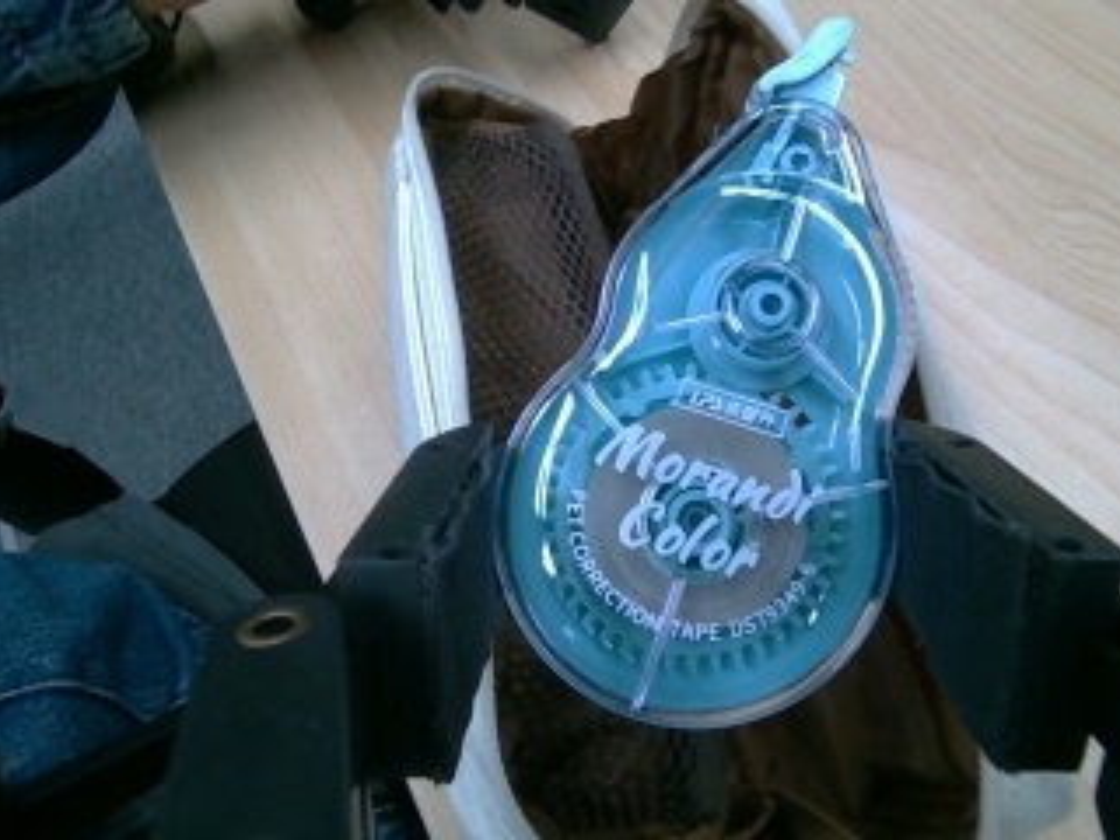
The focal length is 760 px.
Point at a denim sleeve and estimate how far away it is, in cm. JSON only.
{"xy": [8, 631], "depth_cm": 24.5}
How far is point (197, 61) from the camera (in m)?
0.36
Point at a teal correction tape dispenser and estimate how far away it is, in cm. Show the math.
Pixel: (708, 474)
Opposite edges: (576, 356), (900, 386)
Apparent span = √((900 - 576)² + (386 - 356)²) = 325 px
Real span ≈ 4.1 cm
Depth = focal length × real span / apparent span = 760 × 4.1 / 325 = 9.6 cm
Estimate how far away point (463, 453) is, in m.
0.09
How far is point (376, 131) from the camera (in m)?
0.32
